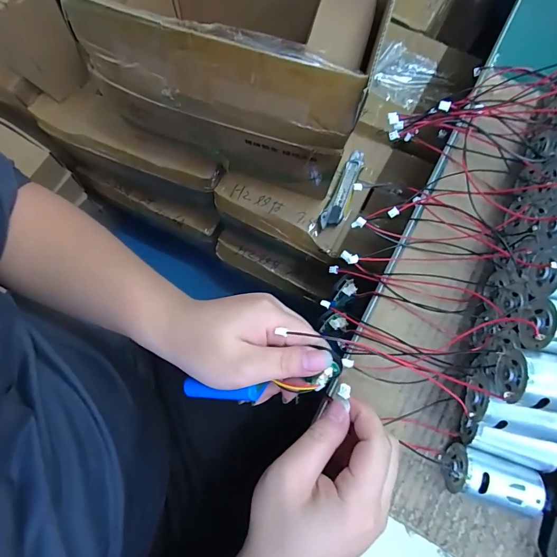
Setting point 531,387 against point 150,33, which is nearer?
point 531,387

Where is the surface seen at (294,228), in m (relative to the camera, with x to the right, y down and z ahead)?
(0.027, -0.085, 0.621)

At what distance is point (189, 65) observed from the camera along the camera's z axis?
408mm

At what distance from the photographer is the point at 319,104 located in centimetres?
41.3

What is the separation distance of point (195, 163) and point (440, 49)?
0.499m

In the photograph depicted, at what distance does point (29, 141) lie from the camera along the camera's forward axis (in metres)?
0.685

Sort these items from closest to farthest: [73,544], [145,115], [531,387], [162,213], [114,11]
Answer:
[531,387], [73,544], [114,11], [145,115], [162,213]

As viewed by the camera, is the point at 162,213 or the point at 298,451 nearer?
the point at 298,451

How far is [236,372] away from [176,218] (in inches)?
24.69

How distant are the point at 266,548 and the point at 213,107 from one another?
438mm

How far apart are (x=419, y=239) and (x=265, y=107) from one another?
238 millimetres

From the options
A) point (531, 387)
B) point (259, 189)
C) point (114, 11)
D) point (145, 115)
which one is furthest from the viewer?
point (259, 189)

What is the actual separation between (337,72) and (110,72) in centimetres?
28.5

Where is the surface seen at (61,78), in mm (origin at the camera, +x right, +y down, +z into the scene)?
(-383, -352, 651)

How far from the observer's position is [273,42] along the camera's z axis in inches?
14.51

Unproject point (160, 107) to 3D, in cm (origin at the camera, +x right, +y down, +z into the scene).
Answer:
(-15.4, -22.2, 48.1)

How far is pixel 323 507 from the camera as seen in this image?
214 mm

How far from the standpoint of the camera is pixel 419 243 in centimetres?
33.5

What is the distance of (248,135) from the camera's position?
0.486 meters

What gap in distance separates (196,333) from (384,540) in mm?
213

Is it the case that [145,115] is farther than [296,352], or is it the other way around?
[145,115]

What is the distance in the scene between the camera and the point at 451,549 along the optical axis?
11.05 inches

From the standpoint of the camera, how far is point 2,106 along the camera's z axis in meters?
0.696
